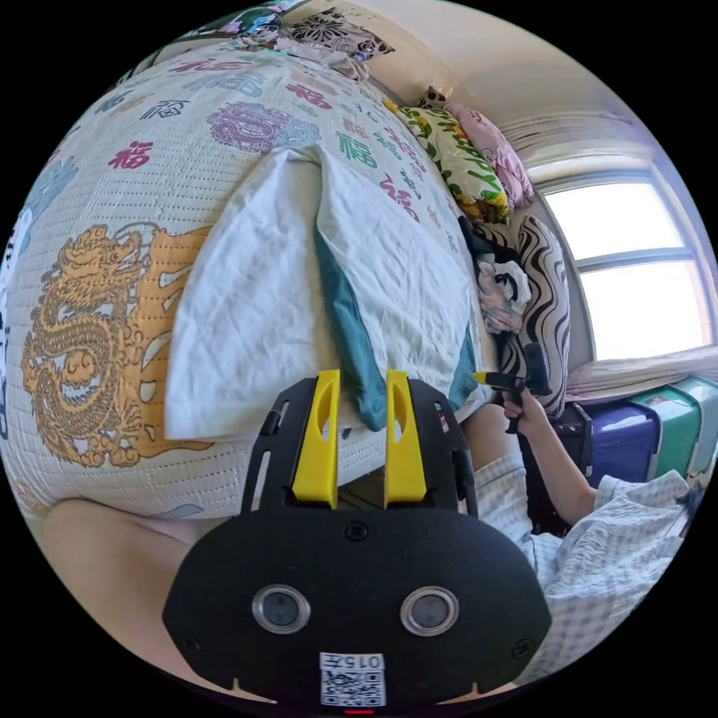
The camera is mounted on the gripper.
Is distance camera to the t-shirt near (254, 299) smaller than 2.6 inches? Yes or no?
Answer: No.
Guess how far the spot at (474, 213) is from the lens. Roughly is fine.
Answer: 33 inches.
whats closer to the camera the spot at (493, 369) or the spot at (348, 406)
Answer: The spot at (348, 406).
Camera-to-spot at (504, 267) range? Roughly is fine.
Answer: 23 inches.
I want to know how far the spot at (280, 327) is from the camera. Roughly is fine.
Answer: 6 inches.
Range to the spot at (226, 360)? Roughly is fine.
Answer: 5 inches.
